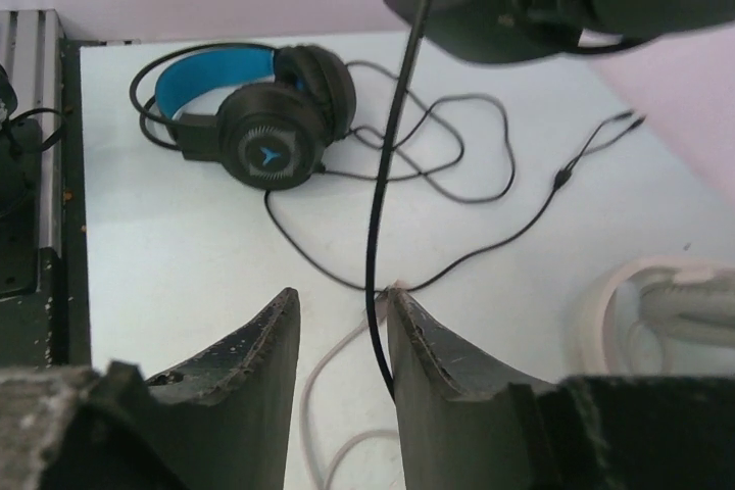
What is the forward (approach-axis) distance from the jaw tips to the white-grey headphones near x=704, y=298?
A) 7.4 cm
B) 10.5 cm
B
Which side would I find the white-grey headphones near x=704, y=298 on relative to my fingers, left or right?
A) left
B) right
B
